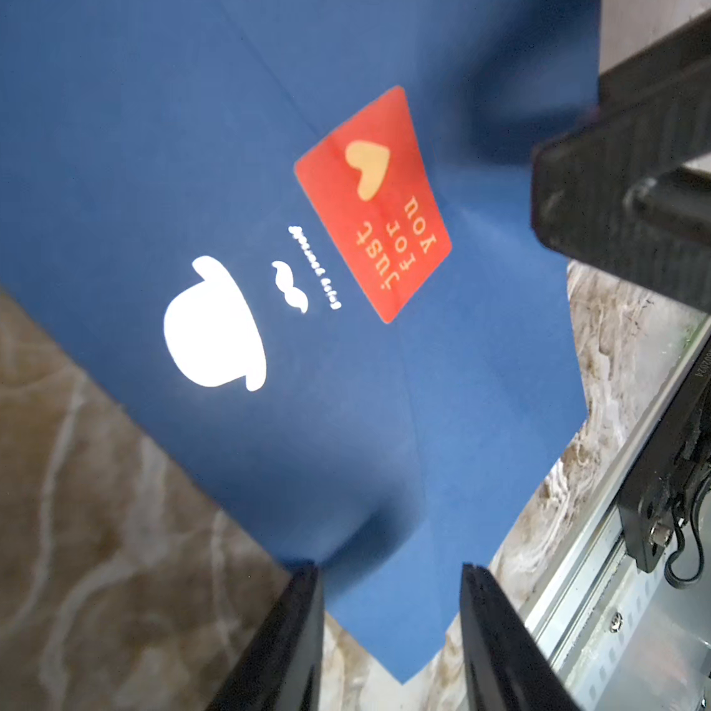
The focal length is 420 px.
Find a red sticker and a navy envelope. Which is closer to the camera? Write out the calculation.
Red sticker: at (365, 182), depth ~ 8.1 cm
Navy envelope: at (95, 109), depth ~ 5.5 cm
Compare the depths: 5.5 < 8.1
Closer to the camera: navy envelope
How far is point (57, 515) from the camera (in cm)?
6.3
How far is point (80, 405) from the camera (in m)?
0.062
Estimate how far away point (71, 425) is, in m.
0.061
